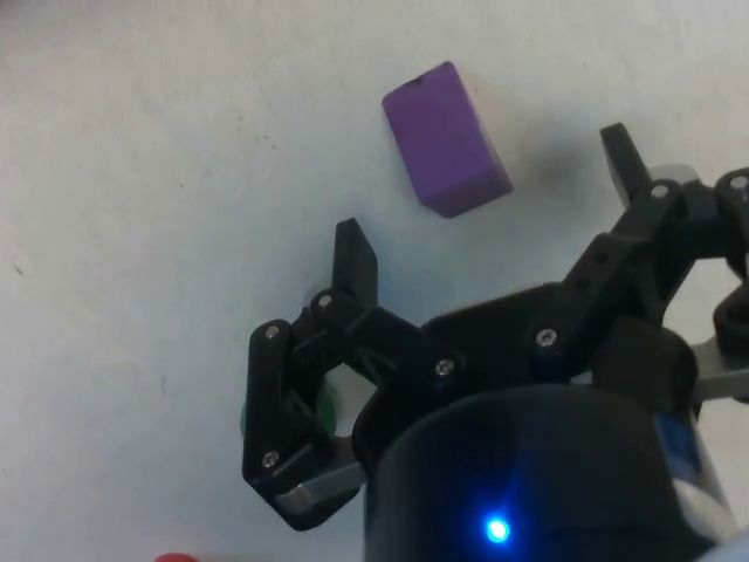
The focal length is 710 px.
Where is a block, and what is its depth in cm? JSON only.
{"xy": [444, 139], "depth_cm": 24.5}
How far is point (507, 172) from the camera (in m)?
0.276
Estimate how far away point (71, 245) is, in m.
0.297
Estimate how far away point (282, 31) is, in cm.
24.4
